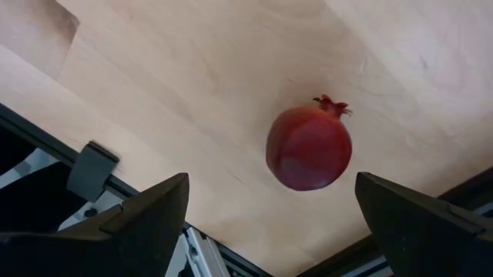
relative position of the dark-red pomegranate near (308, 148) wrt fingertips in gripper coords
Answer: To get to the dark-red pomegranate near (308, 148): 0.019 m right, 0.008 m up and 0.018 m forward.
